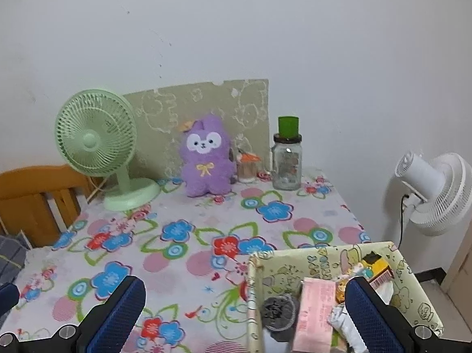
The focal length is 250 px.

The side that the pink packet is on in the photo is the right.
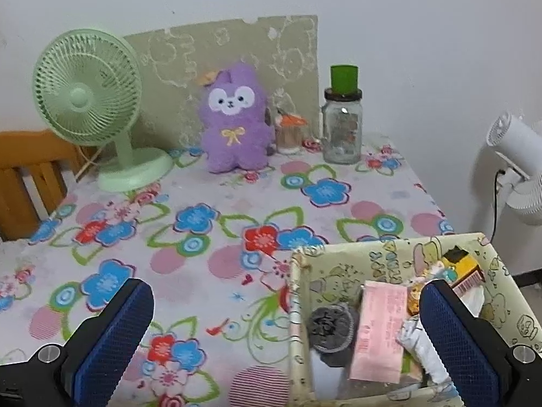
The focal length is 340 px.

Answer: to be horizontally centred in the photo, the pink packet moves left.
